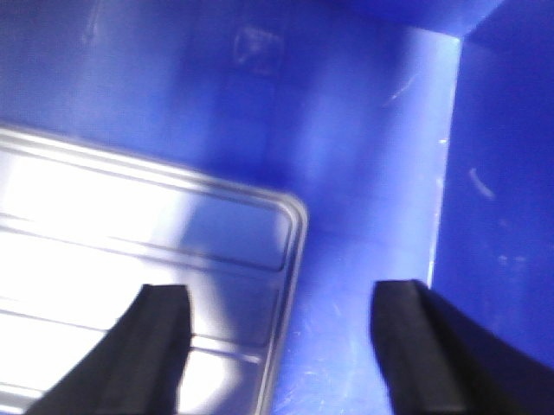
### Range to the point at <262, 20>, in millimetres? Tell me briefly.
The estimated depth of the point at <262, 20> from the camera is 274 mm.

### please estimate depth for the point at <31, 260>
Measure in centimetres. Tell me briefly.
The point at <31, 260> appears at a camera distance of 21.8 cm.

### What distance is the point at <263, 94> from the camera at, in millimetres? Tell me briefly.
The z-distance from the camera to the point at <263, 94> is 266 mm.

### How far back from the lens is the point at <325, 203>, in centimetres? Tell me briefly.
Looking through the camera, the point at <325, 203> is about 25.6 cm away.

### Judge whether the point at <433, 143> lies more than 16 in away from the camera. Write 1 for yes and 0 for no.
0

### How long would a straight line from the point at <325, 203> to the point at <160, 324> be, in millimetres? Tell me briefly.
Measured in 3D, the distance from the point at <325, 203> to the point at <160, 324> is 177 mm.

